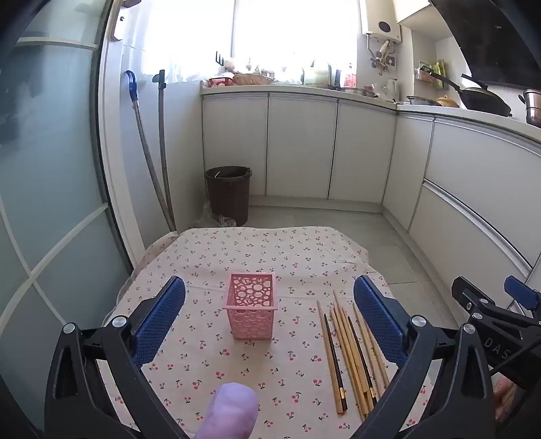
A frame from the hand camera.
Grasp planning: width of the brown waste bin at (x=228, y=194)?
approximately 22.2 cm
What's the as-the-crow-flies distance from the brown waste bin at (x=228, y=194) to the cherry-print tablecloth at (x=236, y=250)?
approximately 56.1 cm
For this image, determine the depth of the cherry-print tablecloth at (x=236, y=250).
approximately 54.0 cm
